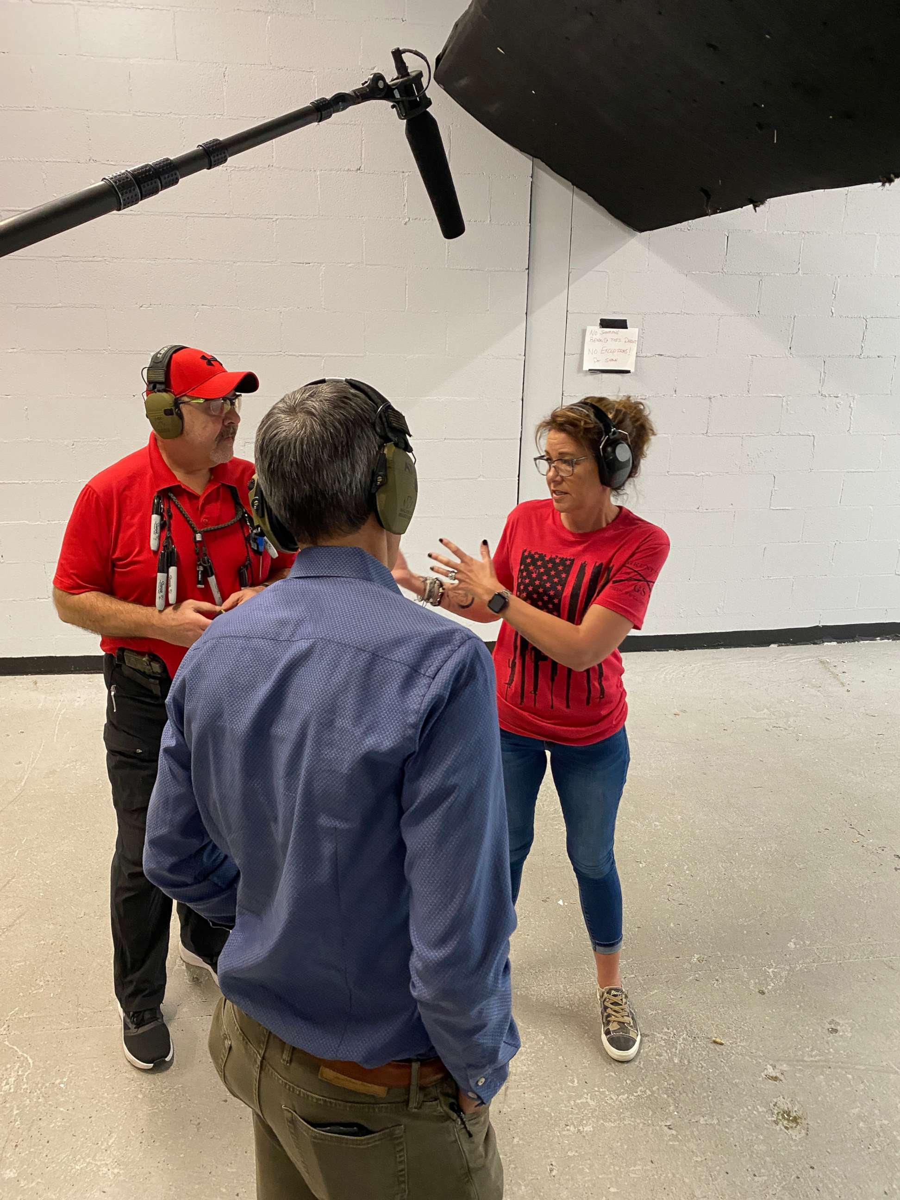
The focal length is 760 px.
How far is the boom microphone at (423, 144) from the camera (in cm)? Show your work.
Edge pixels: (402, 48), (445, 238)
Real size across the view ≈ 35.4 cm
Size in pixels = √((445 − 402)² + (238 − 48)²) = 195 px
Depth = focal length × real size / size in pixels = 760 × 35.4 / 195 = 138.0 cm
